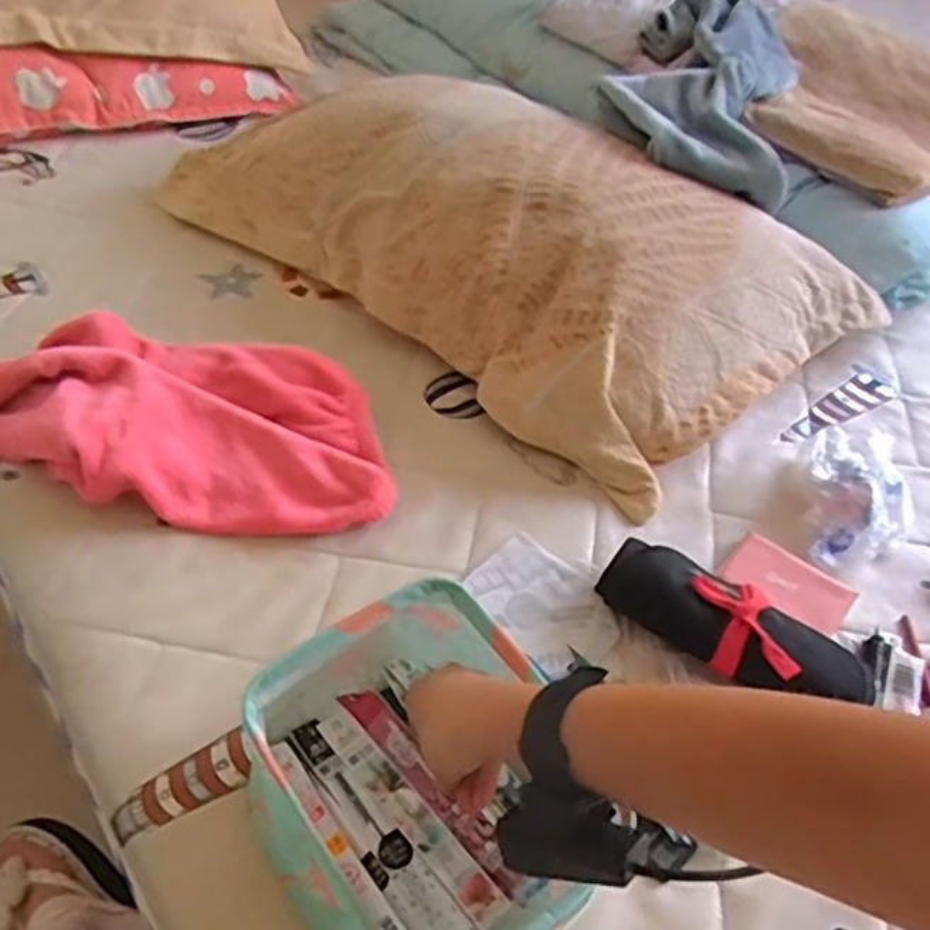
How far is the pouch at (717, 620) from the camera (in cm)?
65.0
